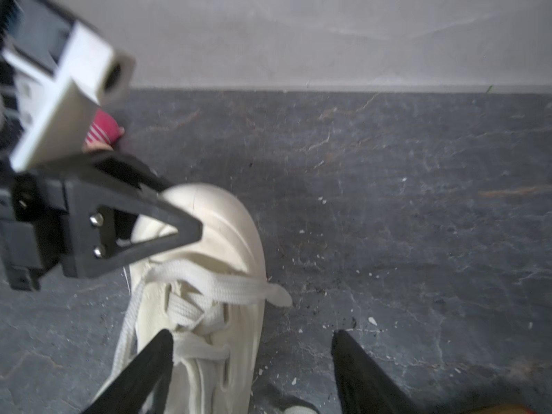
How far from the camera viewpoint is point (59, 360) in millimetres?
282

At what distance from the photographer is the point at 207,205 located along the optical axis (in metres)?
0.14

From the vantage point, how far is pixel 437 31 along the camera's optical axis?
1.128 feet

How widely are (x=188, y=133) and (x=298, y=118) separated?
208 millimetres

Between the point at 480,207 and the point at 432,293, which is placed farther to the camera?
the point at 480,207

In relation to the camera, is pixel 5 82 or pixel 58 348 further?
pixel 58 348

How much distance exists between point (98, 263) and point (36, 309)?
1.122 feet

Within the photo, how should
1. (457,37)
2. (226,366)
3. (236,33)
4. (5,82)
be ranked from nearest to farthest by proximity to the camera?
(5,82)
(226,366)
(457,37)
(236,33)

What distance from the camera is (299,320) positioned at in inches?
10.36

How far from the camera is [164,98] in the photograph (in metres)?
0.49

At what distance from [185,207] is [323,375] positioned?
8.29 inches

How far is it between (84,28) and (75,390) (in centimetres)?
36.7

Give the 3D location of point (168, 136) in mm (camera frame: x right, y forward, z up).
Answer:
(-213, 437, 128)

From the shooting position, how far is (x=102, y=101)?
122 millimetres

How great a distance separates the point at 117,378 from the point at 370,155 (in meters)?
0.35

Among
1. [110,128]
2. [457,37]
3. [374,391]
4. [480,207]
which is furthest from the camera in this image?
[110,128]

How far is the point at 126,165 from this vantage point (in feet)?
0.48

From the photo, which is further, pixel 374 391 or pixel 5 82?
pixel 5 82

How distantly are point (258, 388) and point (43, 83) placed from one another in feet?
0.94

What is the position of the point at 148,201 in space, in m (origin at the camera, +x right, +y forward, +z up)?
(-0.074, 0.127, 0.003)

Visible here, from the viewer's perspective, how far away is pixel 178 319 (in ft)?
0.45

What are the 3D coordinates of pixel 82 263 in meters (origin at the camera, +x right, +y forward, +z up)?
(-0.113, 0.125, -0.031)

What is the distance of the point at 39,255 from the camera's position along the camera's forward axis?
0.11 meters
